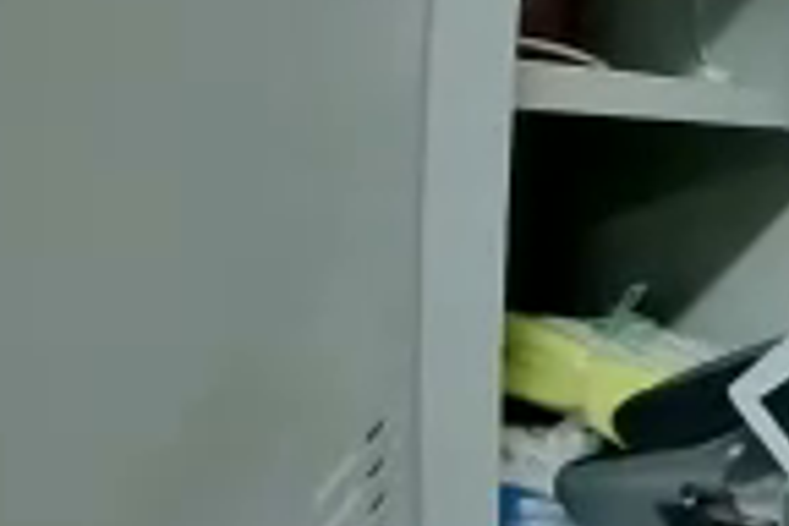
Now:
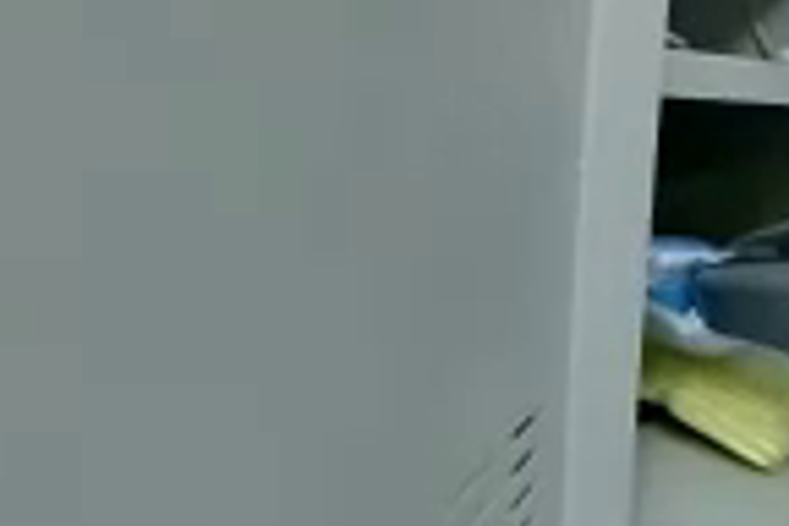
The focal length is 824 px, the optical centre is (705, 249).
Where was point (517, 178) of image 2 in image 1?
[348, 187]
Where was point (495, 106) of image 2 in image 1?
[318, 117]
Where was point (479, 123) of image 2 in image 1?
[300, 132]
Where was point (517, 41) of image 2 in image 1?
[343, 54]
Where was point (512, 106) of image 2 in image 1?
[338, 117]
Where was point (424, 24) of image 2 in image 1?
[232, 38]
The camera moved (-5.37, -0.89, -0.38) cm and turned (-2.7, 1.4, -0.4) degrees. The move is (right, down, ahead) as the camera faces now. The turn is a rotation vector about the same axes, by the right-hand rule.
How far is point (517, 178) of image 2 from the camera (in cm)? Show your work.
Match in image 1: (348, 187)
Lens distortion: too large to triangulate
Depth by eye ≈ 21.8 cm
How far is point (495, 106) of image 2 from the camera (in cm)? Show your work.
Match in image 1: (318, 117)
Lens distortion: too large to triangulate
Depth by eye ≈ 20.5 cm
